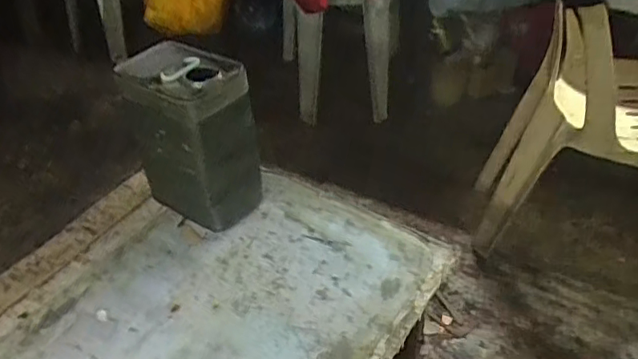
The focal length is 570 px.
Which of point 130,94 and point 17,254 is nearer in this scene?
point 130,94

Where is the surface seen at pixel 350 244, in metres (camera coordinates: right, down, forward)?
(0.045, 0.092, 0.820)

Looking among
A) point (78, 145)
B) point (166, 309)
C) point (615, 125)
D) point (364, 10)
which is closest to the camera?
point (166, 309)

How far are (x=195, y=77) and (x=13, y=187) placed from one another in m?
1.114

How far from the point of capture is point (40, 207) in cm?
152.7

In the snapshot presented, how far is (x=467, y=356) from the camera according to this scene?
1204 mm

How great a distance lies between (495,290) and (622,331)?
0.883 feet

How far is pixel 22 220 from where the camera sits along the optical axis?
4.886ft

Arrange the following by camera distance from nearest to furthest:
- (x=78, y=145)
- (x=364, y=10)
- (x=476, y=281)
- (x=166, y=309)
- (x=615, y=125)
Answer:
(x=166, y=309)
(x=615, y=125)
(x=476, y=281)
(x=364, y=10)
(x=78, y=145)

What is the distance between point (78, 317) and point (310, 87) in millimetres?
1197

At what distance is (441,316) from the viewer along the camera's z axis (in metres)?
1.265

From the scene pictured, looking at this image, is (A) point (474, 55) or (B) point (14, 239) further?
(A) point (474, 55)

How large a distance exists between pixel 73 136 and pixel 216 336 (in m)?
1.331

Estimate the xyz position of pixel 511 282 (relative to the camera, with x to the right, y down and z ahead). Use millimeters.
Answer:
(448, 239, 1333)

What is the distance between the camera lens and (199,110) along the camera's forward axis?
71.1 cm

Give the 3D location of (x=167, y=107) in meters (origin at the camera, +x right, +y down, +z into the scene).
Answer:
(-0.190, -0.090, 0.720)

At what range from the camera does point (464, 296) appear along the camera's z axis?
1.314 meters

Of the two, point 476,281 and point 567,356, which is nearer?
point 567,356

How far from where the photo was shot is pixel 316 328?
2.368ft

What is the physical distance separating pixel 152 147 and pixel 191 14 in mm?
1301

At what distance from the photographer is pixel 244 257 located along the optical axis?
0.808 m

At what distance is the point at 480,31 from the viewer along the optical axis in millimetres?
1583

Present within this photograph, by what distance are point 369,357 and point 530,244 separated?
0.819 metres
